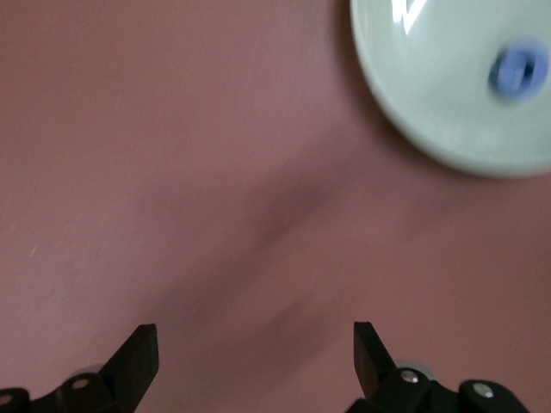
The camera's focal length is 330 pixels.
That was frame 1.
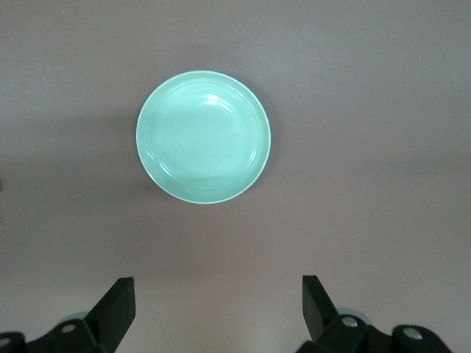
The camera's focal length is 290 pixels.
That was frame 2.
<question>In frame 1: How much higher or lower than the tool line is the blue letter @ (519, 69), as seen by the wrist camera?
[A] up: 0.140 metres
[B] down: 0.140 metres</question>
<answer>[A]</answer>
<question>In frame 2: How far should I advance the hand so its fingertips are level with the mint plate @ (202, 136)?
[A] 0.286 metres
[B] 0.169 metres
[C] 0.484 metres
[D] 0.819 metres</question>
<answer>[A]</answer>
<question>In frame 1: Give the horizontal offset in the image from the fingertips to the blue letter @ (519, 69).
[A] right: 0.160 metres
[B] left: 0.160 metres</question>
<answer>[A]</answer>
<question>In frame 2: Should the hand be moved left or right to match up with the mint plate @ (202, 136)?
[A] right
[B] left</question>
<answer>[B]</answer>
